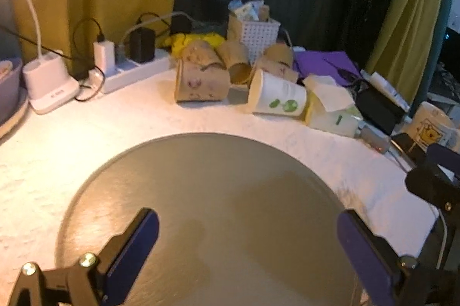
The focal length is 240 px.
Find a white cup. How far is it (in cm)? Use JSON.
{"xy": [274, 95], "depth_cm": 35.1}
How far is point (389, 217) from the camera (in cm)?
26.3
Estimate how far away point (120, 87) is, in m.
0.38
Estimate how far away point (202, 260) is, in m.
0.19
